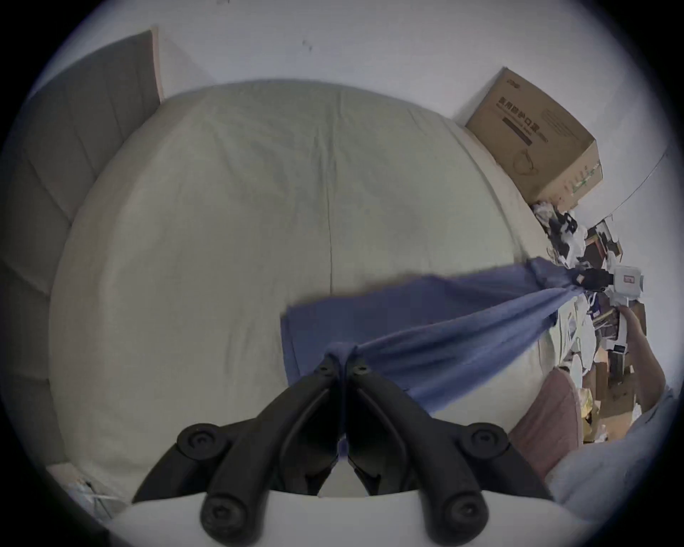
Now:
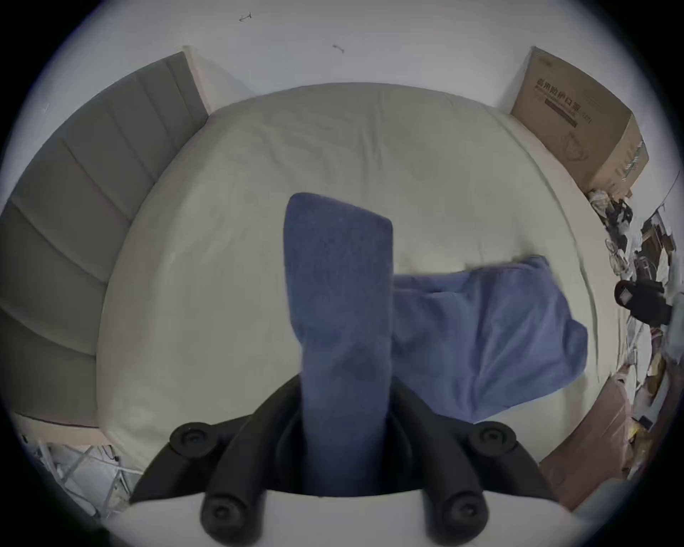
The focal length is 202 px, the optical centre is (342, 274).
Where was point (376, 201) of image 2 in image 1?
[329, 211]
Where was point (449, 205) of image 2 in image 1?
[401, 216]
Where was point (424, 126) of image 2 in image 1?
[380, 133]
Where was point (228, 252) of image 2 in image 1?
[176, 265]
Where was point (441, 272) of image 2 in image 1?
[394, 284]
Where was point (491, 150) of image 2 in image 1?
[442, 161]
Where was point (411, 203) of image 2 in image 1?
[364, 214]
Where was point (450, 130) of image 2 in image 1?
[405, 139]
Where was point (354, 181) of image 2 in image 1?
[307, 188]
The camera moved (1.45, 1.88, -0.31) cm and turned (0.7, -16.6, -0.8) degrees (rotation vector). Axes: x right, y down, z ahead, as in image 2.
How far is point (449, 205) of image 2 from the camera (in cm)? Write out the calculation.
In image 1: (401, 216)
Lens distortion: too large to triangulate
Depth by eye ~ 26.4 cm
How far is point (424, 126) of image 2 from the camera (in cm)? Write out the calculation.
In image 1: (380, 133)
Lens distortion: too large to triangulate
Depth by eye ~ 37.9 cm
